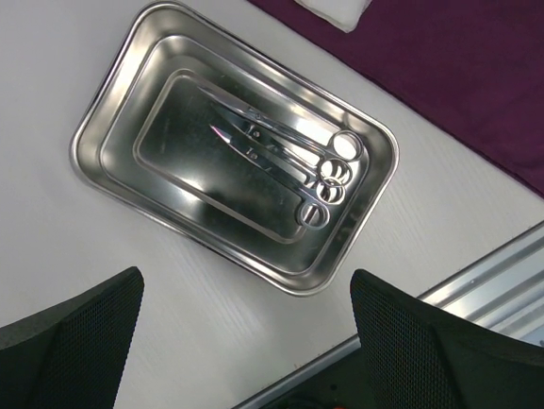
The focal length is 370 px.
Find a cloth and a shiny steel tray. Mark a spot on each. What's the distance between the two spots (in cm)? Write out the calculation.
Cloth: pixel (339, 18), depth ≈ 32.1 cm
Shiny steel tray: pixel (146, 146), depth ≈ 33.0 cm
Difference in the image plane ≈ 20.5 cm
Depth difference = 33.0 − 32.1 = 0.9 cm
Distance = √(difference in the image plane² + depth difference²) = √(20.5² + 0.9²) = 20.5 cm
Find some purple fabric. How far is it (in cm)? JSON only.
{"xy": [463, 60], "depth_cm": 33.4}
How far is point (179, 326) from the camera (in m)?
0.35
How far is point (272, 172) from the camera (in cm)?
33.5
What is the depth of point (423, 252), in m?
0.35
